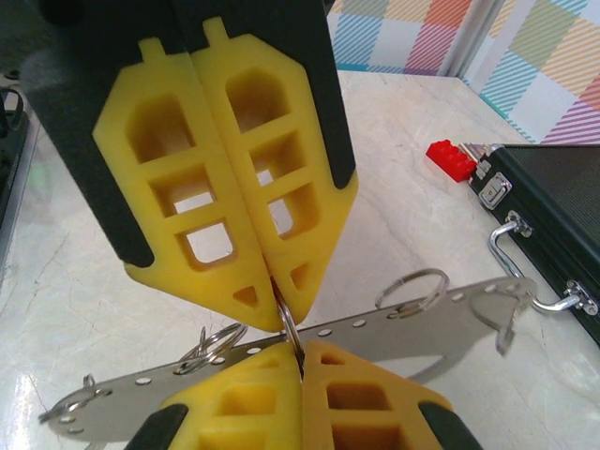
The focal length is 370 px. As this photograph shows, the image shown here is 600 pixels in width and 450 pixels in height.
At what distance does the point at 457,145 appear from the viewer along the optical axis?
0.55m

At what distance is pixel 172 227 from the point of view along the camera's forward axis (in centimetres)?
6.9

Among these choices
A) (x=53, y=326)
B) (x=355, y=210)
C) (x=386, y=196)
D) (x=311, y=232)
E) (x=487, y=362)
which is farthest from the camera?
(x=386, y=196)

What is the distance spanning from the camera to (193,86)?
6.2cm

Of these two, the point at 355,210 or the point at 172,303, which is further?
the point at 355,210

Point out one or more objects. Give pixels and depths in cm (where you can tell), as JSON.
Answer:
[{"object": "chrome latch", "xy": [495, 189], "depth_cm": 42.8}, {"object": "thin wire ring", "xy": [291, 330]}]

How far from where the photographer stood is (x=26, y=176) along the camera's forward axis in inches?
13.83

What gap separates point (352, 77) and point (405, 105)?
0.353ft

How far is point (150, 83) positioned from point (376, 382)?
0.219ft

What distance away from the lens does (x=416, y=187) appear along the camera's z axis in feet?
1.51

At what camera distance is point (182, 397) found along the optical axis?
6.7 cm

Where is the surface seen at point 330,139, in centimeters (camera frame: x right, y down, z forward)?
(0.7, -1.7, 7.3)

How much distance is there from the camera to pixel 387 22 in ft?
2.22

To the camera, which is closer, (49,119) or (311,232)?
(49,119)

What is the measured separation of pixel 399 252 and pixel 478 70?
56.2 centimetres

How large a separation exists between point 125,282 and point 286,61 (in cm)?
27.9

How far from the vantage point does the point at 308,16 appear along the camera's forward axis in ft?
0.21

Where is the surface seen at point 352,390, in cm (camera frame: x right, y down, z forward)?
(1.1, 3.2, 7.2)
